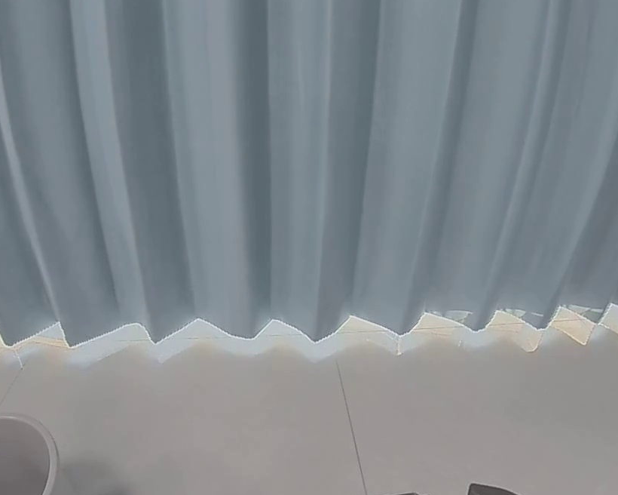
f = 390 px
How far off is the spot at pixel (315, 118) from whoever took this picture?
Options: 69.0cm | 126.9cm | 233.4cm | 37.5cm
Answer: 69.0cm
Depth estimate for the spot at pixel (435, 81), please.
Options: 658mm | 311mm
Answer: 658mm
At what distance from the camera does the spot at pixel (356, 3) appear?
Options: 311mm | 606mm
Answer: 606mm
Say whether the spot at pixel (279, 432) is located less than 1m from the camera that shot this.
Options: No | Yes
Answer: Yes
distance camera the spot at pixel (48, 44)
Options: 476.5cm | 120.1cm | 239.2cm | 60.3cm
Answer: 60.3cm
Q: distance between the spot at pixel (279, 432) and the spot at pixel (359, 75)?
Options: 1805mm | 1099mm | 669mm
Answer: 669mm
